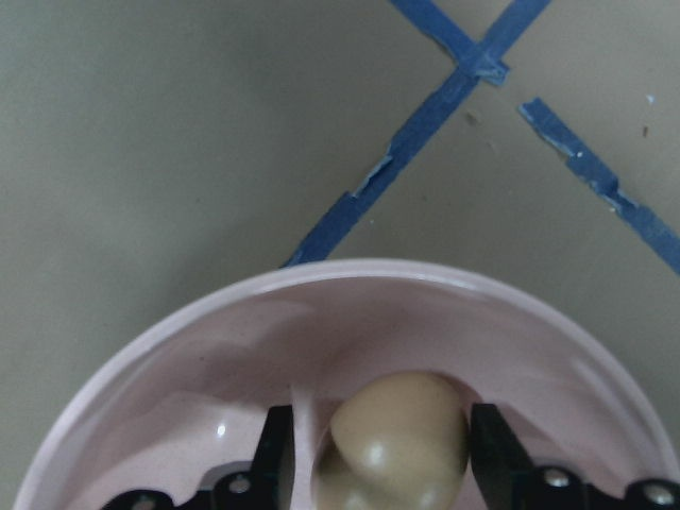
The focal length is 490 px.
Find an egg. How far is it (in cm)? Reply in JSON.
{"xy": [395, 456], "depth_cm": 13.8}
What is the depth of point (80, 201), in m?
0.160
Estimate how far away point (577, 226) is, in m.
0.176
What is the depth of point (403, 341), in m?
0.167
